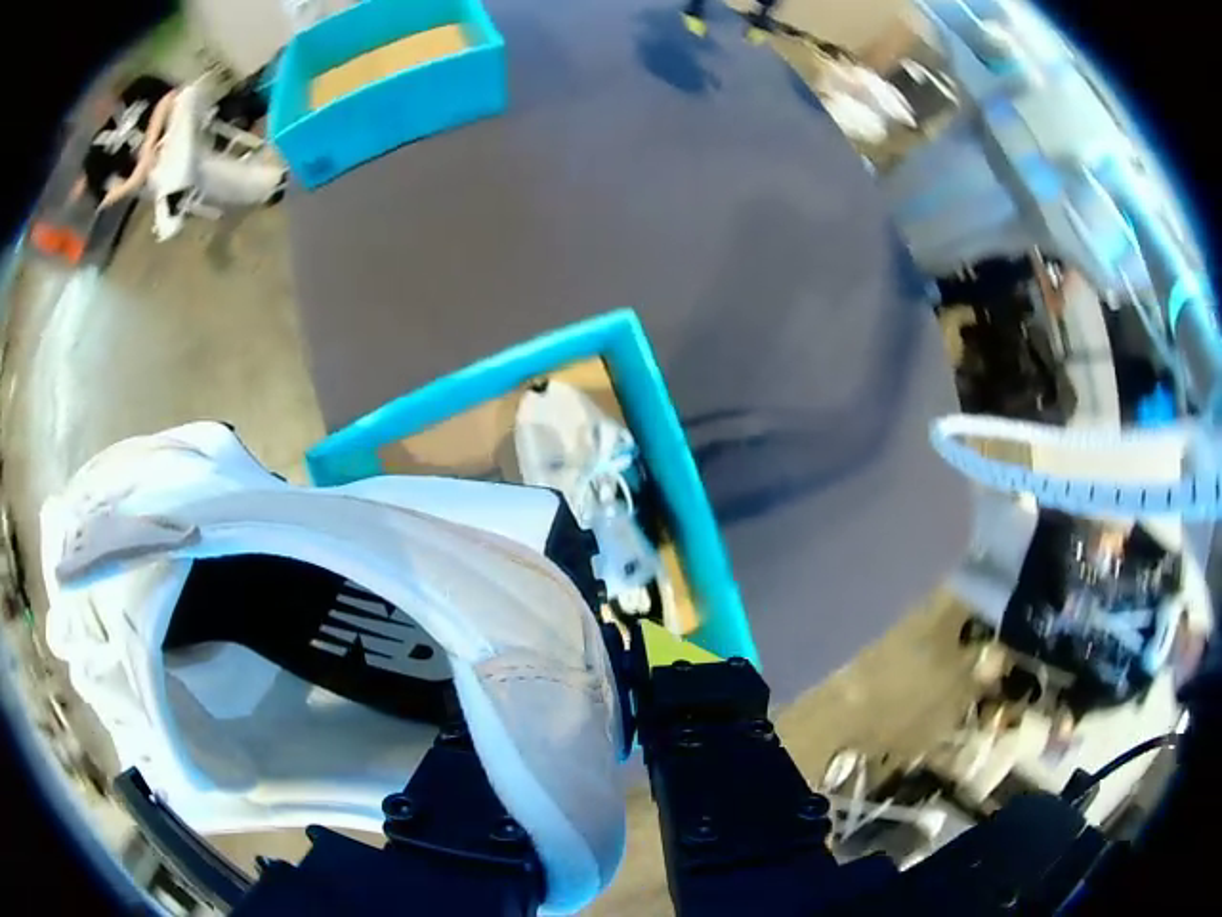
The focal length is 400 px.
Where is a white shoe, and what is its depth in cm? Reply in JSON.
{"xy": [575, 449], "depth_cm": 36.3}
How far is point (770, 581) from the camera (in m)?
0.500
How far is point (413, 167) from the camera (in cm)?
38.1
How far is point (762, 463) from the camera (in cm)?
48.5
